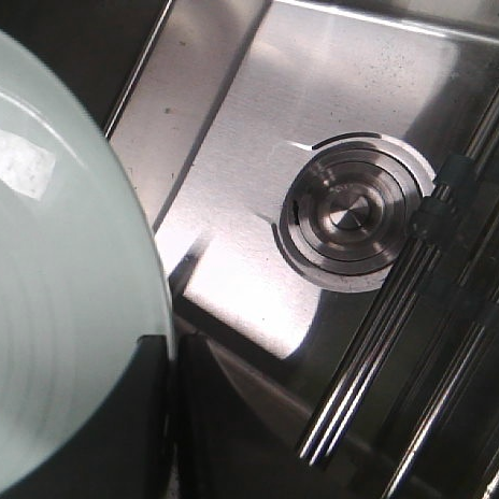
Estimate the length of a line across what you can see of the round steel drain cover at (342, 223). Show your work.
Physical span ≈ 13.5 cm
Edges: (313, 282), (386, 138)
Apparent span = √((386 − 313)² + (282 − 138)²) = 161 px
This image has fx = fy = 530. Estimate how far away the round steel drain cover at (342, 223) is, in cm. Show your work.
Distance = focal length × physical span / apparent span = 530 × 13.5 / 161 = 44.4 cm
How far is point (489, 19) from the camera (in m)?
0.422
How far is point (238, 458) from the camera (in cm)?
7.0
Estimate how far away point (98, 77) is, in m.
0.591
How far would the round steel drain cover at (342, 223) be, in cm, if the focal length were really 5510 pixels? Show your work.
Distance = focal length × physical span / apparent span = 5510 × 13.5 / 161 = 462.0 cm
